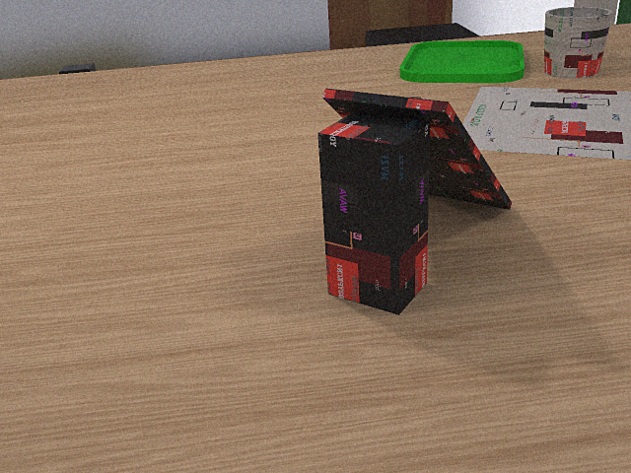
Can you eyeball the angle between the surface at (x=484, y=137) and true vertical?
90 degrees.

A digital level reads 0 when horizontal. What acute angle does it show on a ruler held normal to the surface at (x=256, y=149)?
90 degrees.

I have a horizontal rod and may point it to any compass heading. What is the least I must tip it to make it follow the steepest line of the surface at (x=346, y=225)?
90 degrees.

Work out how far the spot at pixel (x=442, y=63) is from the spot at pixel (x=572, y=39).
17.4 cm.

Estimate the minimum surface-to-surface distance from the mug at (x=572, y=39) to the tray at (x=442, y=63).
2.4 cm.

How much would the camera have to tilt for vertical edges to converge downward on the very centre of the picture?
62 degrees.

